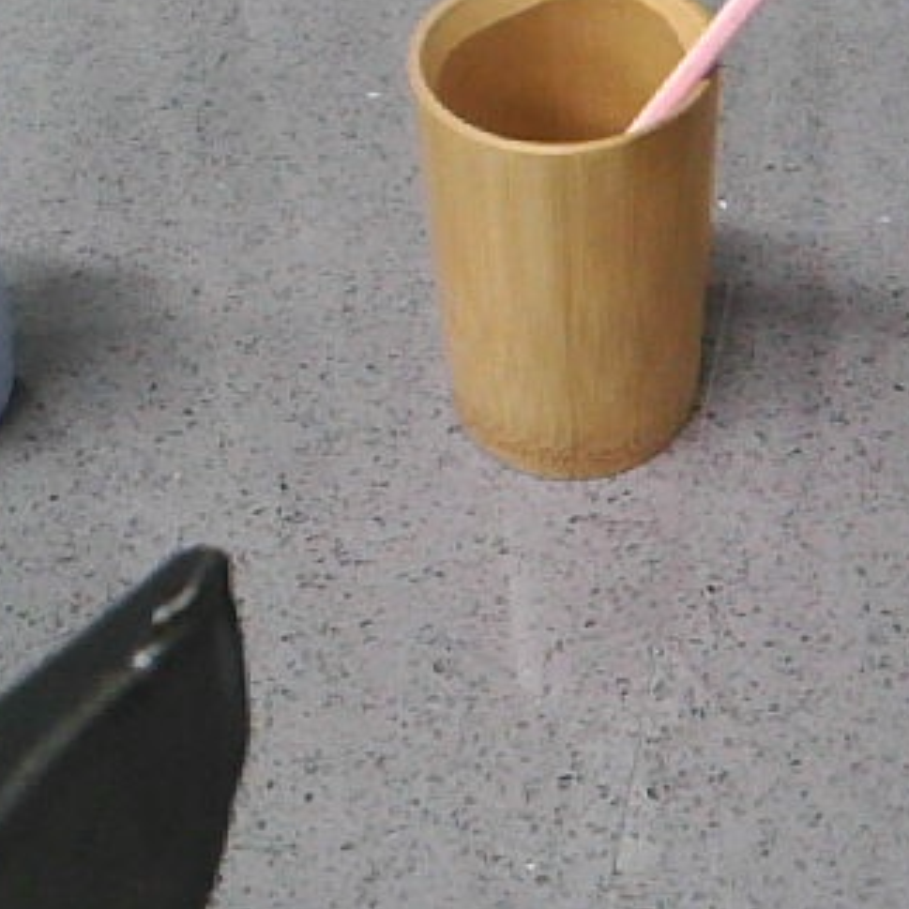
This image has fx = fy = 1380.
you're the gripper. is the bamboo cylinder less than 20 in from your fingertips? -> yes
